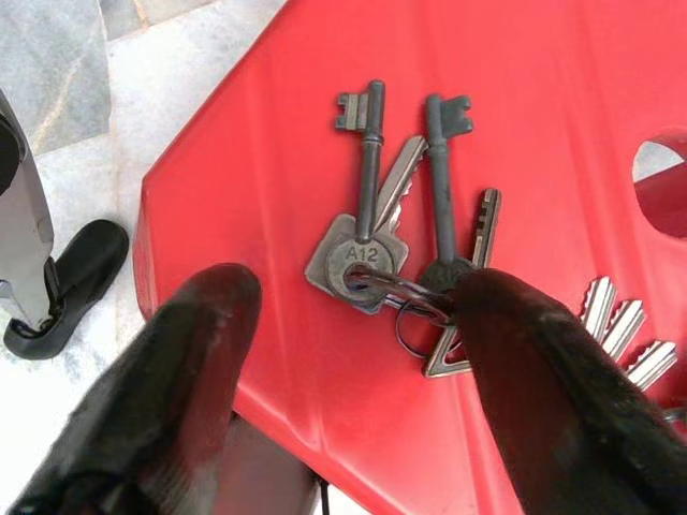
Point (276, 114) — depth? 13.4 centimetres
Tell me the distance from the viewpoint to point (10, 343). 51.0 centimetres
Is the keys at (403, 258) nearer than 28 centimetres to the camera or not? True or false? true
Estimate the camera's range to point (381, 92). 13.2 centimetres
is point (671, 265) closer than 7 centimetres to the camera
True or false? false
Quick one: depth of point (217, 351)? 7.0 centimetres
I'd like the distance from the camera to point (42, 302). 46.8 centimetres
